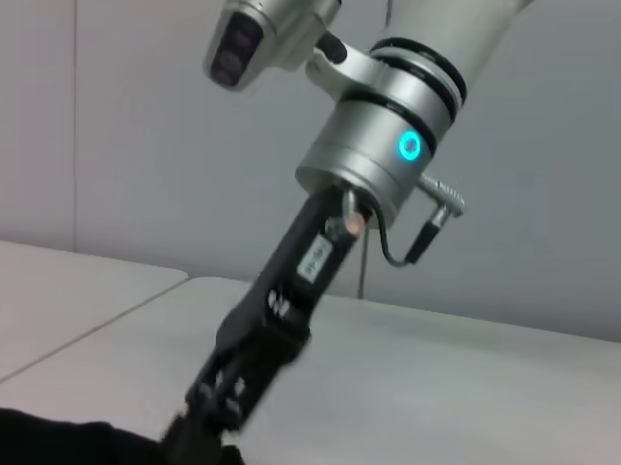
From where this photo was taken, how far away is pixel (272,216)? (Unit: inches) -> 33.6
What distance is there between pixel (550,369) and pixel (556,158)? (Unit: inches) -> 9.4
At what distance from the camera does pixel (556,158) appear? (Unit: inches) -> 30.2
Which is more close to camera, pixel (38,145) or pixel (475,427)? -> pixel (475,427)
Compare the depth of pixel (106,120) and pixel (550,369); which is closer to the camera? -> pixel (550,369)
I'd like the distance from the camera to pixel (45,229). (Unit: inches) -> 36.4
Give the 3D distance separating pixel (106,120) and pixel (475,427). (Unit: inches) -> 22.9
